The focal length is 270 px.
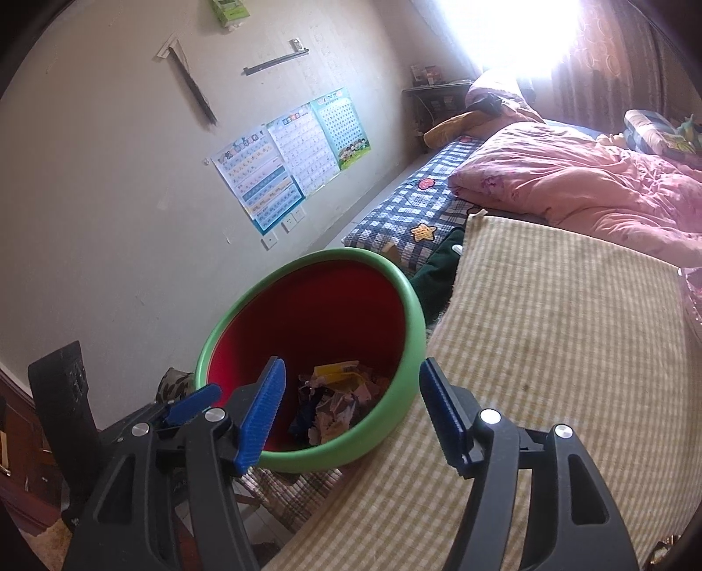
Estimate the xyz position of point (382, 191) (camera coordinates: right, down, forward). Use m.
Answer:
(0.271, -0.899, 2.185)

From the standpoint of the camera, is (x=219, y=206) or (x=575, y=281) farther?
(x=219, y=206)

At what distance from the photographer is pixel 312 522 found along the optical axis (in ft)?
0.561

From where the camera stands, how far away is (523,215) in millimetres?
730

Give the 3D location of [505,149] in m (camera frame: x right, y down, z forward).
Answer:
(0.587, -0.561, 0.795)

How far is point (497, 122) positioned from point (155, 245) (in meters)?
1.979

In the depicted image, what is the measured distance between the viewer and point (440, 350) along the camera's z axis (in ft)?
0.788

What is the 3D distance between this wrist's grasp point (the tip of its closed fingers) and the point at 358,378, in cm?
22.5

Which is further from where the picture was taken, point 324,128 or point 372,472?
point 324,128

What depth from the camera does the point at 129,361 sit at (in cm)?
111.3

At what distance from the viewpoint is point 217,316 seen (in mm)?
1488

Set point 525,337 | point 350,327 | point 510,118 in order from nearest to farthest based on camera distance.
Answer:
point 525,337 → point 350,327 → point 510,118

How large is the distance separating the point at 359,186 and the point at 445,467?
2.119 m

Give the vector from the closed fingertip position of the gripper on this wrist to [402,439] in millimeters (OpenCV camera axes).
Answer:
(41, 82, 70)

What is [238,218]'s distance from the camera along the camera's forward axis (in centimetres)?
141.3

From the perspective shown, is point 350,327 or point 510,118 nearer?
point 350,327

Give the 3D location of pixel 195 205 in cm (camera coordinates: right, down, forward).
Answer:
(-82.5, -48.5, 120.4)

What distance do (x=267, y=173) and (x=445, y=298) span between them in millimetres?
1288

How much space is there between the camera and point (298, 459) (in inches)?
6.64

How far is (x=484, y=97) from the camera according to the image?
1.138m

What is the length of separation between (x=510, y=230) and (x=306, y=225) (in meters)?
1.612

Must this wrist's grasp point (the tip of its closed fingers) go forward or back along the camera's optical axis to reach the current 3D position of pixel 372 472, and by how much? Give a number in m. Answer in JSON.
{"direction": "forward", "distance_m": 0.058}

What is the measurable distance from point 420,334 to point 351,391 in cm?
16.3

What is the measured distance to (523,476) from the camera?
139 mm

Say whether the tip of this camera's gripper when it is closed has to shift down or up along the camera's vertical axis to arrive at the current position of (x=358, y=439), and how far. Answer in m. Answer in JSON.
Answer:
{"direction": "down", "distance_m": 0.064}

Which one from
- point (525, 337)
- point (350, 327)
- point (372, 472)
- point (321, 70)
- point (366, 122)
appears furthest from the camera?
point (366, 122)

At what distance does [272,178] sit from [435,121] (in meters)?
1.916
